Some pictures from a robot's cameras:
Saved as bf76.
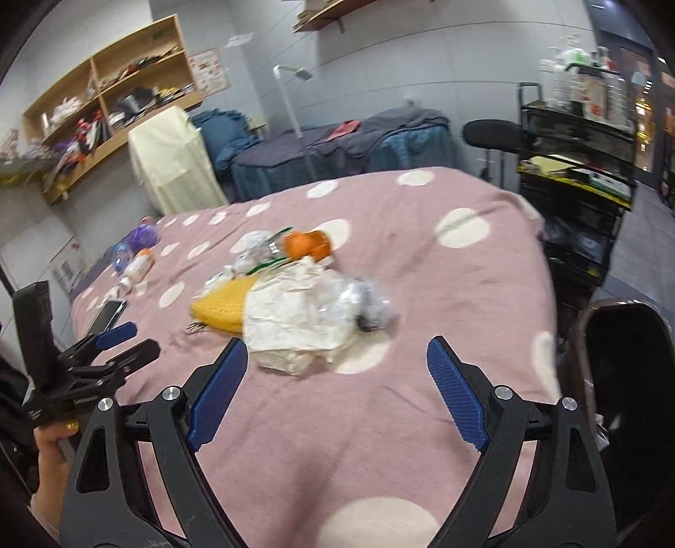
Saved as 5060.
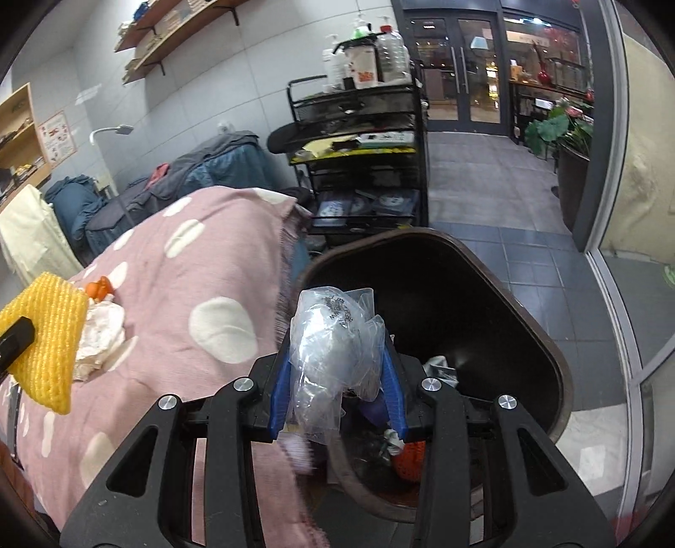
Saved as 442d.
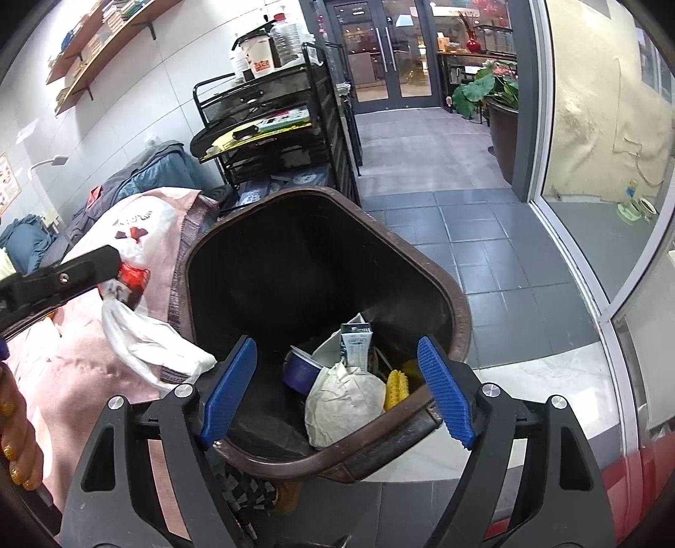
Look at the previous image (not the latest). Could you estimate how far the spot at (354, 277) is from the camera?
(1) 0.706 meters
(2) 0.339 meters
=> 2
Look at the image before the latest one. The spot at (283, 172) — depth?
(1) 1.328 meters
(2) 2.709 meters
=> 1
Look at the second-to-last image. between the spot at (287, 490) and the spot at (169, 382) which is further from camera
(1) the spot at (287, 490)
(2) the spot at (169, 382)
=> 2
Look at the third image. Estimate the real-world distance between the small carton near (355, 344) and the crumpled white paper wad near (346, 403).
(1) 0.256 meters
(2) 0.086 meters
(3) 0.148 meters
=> 2
